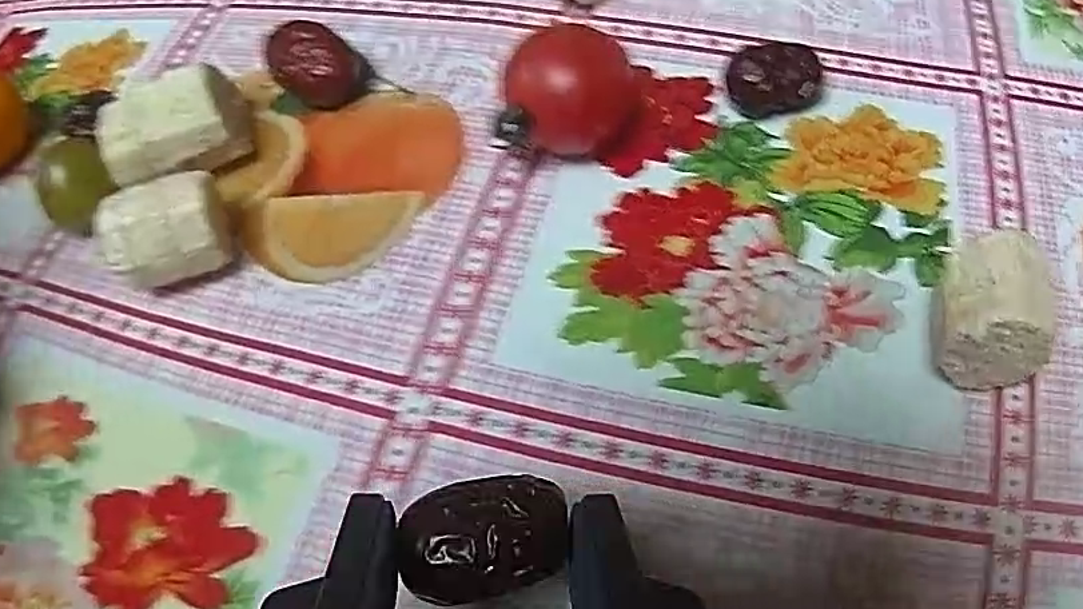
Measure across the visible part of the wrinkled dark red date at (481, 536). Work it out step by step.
Physical size ≈ 1.8 cm
Endpoints: (473, 479), (491, 599)
Size in the image = √((491 - 473)² + (599 - 479)²) = 121 px
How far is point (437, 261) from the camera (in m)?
0.187
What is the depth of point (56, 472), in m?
0.171
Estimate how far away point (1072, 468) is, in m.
0.129
